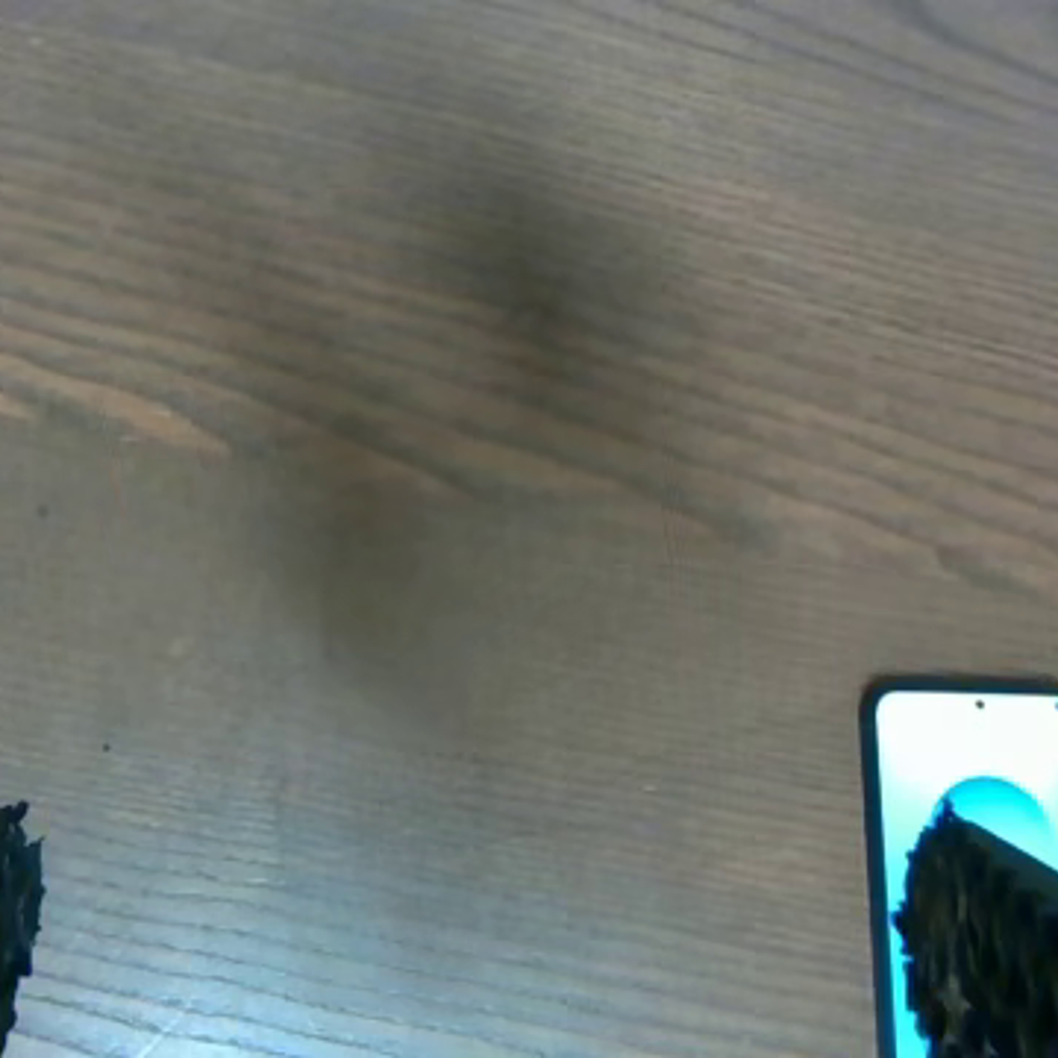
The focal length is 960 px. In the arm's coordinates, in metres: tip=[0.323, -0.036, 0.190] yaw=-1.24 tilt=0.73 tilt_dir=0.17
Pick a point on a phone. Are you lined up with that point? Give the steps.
Phone: at (974, 739)
Going straight down, the gripper lands at: (380, 809)
Gap right in the image ≈ 0.187 m
Gap up in the image ≈ 0.022 m
Image right, in the arm's axes = (cos(yaw), sin(yaw)) = (cos(-1.24), sin(-1.24)) = (0.325, -0.946)
Image up, in the arm's axes = (-sin(yaw), cos(yaw)) = (0.946, 0.325)
Move = gap right × image right + gap up × image up = 0.187 × (0.325, -0.946) + 0.022 × (0.946, 0.325) = (0.082, -0.170) m
New position = tip + move = (0.323, -0.036) + (0.082, -0.170) = (0.405, -0.206) m
Distance to move = √(0.082² + (-0.170)²) = 0.189 m
Lined up (within 0.02 m)? 0.189 ≥ 0.02, so no
